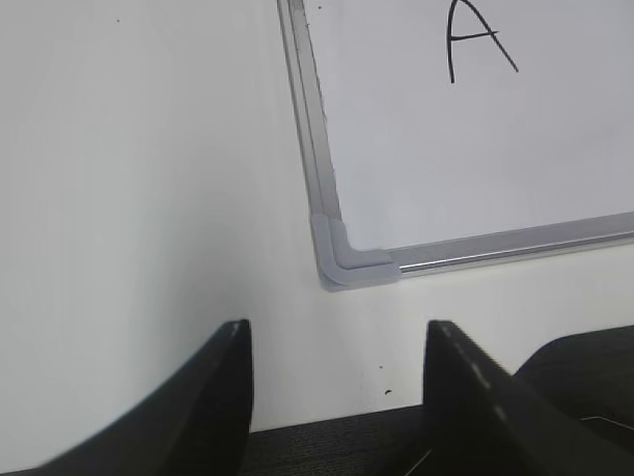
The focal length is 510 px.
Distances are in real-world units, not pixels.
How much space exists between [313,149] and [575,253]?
17.9 centimetres

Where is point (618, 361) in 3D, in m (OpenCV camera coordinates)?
(0.175, 0.071, 0.300)

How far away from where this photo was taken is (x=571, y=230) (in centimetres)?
32.3

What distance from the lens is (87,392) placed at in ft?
1.008

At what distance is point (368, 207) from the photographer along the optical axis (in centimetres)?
33.2

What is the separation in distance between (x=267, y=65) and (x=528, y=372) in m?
0.266

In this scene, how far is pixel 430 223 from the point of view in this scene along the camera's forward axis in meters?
0.328

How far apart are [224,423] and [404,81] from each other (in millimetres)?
309

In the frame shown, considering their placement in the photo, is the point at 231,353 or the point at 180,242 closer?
the point at 231,353

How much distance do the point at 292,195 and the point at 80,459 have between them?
275 millimetres

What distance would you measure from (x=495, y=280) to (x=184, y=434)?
10.77 inches

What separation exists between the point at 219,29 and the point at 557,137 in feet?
0.828

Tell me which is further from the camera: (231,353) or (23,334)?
(23,334)

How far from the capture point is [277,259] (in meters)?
0.325

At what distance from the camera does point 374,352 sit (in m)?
0.307

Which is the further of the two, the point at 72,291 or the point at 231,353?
the point at 72,291

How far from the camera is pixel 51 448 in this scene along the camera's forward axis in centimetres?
29.9

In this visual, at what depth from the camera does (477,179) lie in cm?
33.5

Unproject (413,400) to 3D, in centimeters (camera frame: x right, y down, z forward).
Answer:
(5.6, 9.4, 29.9)

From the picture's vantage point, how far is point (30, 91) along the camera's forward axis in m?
0.368

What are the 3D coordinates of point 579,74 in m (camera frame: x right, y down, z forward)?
(0.182, -0.114, 0.354)
